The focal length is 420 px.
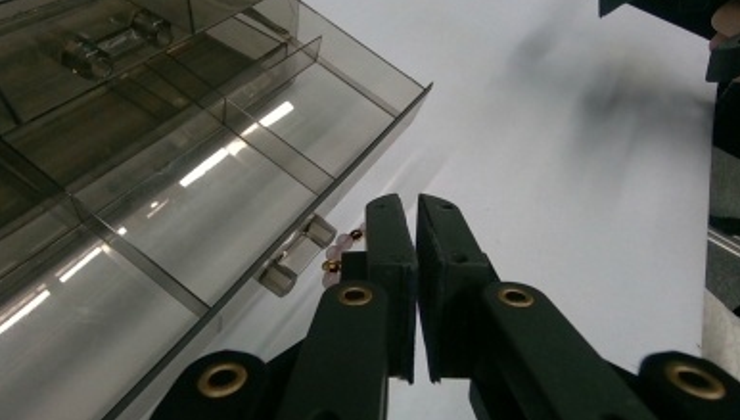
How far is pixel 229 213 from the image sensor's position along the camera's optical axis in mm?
213

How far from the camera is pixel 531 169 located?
0.279 metres

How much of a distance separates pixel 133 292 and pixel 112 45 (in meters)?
0.102

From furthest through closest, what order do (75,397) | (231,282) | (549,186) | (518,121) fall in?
(518,121) → (549,186) → (231,282) → (75,397)

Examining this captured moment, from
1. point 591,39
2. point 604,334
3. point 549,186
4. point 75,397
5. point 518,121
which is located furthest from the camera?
point 591,39

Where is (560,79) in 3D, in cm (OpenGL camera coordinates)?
(16.3, 11.1, -35.1)

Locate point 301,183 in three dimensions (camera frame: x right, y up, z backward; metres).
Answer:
(-0.038, 0.015, -0.233)

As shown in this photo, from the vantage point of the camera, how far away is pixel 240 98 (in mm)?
233

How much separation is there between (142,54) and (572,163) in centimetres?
26.7

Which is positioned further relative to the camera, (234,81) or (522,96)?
(522,96)

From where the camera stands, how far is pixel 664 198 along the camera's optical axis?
0.289 m

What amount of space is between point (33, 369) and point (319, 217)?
12.2 centimetres

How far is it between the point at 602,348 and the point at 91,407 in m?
0.230

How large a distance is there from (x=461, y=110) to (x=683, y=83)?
0.258 m

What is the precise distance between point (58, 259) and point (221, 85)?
0.110 meters

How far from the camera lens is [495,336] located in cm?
6.6

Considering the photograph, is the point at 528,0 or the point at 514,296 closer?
the point at 514,296

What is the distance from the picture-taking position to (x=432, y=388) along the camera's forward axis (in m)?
0.183

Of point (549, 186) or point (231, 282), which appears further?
point (549, 186)

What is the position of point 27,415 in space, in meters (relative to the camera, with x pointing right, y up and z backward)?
(-0.122, -0.073, -0.150)

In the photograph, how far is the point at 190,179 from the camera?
22.0 centimetres

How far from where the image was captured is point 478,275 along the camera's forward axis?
3.04 inches

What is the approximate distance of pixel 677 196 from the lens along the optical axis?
0.293m
